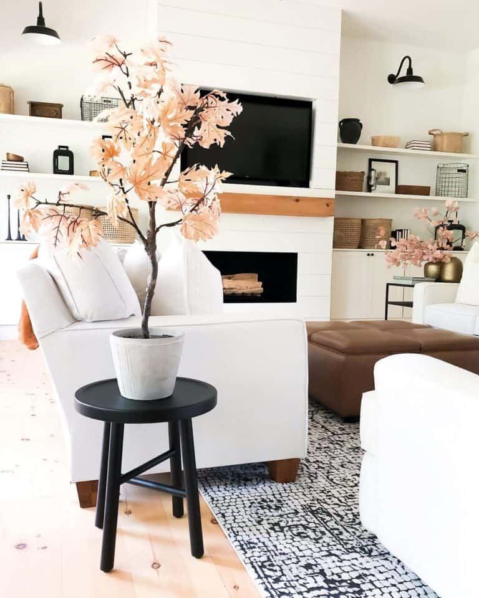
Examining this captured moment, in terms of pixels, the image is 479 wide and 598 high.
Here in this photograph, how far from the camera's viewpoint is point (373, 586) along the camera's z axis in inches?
54.4

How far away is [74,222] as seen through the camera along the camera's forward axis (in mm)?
1319

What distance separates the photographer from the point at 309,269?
17.2 ft

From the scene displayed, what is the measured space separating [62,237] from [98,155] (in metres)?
0.21

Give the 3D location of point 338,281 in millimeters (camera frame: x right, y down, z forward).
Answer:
(987, -177, 5555)

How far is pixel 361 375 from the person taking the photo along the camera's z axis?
8.57ft

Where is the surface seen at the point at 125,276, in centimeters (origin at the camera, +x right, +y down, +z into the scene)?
(-40, -8, 194)

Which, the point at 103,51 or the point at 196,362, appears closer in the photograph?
the point at 103,51

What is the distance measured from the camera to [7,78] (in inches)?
199

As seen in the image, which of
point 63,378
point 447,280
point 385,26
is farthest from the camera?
point 385,26

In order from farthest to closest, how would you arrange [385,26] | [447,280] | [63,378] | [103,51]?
[385,26], [447,280], [63,378], [103,51]

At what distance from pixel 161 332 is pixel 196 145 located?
3.69 metres

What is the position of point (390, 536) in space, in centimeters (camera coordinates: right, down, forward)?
(39, 60, 142)

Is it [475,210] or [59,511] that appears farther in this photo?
[475,210]

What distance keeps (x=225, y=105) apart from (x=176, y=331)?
1.96 ft

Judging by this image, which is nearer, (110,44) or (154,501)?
(110,44)

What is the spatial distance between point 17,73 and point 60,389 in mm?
4331

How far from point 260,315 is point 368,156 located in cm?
445

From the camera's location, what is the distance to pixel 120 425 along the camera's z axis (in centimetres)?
142

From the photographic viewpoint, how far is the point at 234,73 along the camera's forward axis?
15.8 ft

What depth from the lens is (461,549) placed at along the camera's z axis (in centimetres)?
114

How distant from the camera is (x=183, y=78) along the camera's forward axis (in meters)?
4.66

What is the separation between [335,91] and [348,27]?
804mm
